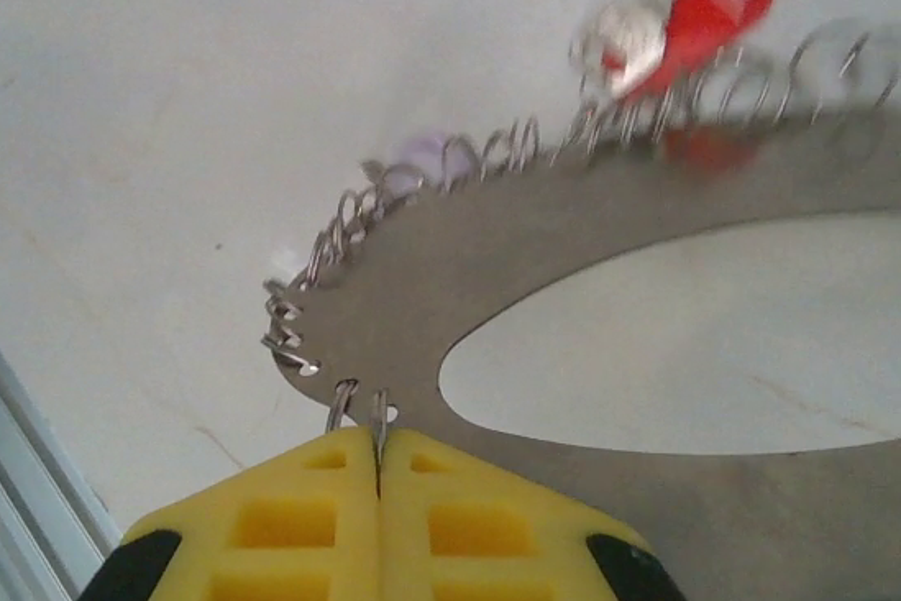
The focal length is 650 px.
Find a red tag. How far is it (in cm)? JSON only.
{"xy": [724, 4], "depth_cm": 17.5}
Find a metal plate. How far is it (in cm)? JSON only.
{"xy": [796, 529], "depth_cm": 16.5}
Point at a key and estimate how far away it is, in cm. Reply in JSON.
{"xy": [617, 50], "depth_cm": 18.8}
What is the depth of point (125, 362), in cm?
26.7
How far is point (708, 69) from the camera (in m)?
0.177
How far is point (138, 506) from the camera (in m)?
0.263
